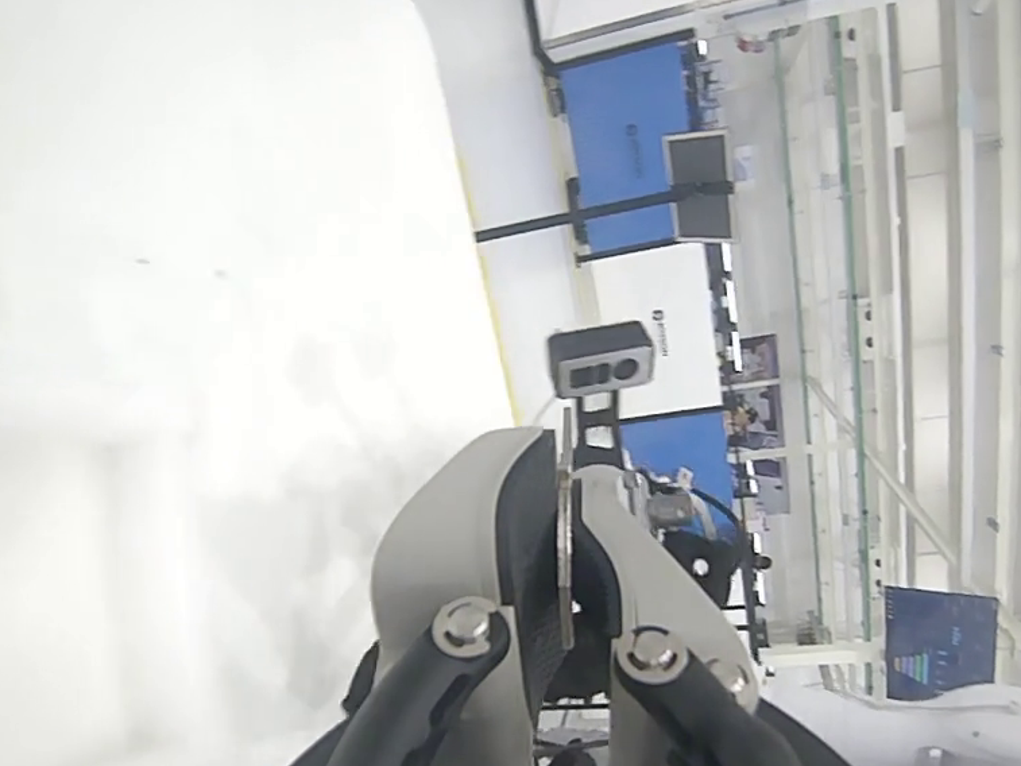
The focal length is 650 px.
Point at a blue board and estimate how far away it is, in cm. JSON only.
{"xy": [627, 142], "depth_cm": 384.2}
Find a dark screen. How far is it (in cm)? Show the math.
Position in the image: (938, 639)
Edge pixels: (885, 643), (996, 643)
Span in pixels = 996 - 885 = 111 px
True span ≈ 57.0 cm
Depth = focal length * true span / span in pixels = 650 * 57.0 / 111 = 333.8 cm
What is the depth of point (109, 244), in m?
0.286
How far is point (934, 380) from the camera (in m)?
4.687
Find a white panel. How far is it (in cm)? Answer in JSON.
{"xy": [684, 374], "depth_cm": 437.7}
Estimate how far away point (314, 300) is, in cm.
43.8
